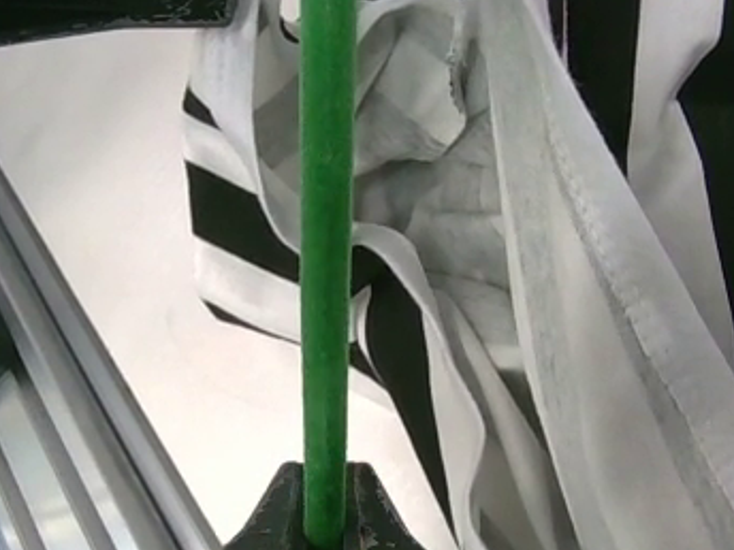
the surface at (404, 47) vs the surface at (58, 69) nearer ... the surface at (404, 47)
closer to camera (the surface at (681, 197) vs the surface at (709, 463)) ... the surface at (709, 463)
greater camera distance (the surface at (350, 67), the surface at (587, 146)) ... the surface at (587, 146)
the surface at (427, 310) depth value ... 22.7 centimeters
